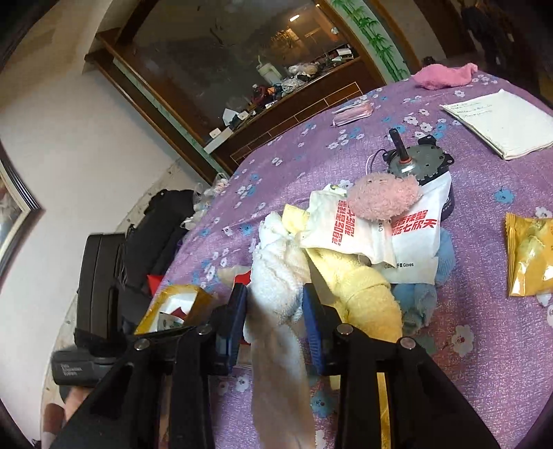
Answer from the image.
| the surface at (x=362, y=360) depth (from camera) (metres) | 0.059 |
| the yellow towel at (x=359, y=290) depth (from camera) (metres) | 0.117 |
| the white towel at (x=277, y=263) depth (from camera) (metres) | 0.129 |
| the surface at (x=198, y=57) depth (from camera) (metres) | 1.048 |
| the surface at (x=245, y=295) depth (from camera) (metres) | 0.119 |
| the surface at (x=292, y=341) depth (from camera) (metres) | 0.104 |
